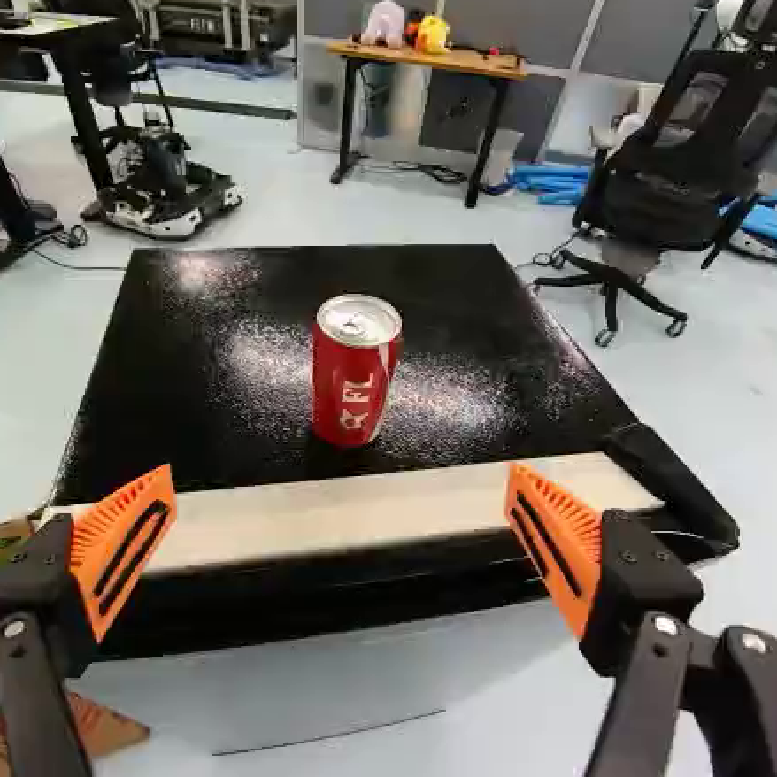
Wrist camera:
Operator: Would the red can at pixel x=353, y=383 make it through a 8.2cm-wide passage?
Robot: yes
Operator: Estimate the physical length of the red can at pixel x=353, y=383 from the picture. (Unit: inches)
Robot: Looks like 4.6in.
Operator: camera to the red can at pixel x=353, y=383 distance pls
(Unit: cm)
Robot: Roughly 28.7cm from the viewpoint.
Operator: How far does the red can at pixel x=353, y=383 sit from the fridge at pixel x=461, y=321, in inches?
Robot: approx 8.7in
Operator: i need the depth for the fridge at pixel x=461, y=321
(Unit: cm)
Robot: Approximately 45.7cm.
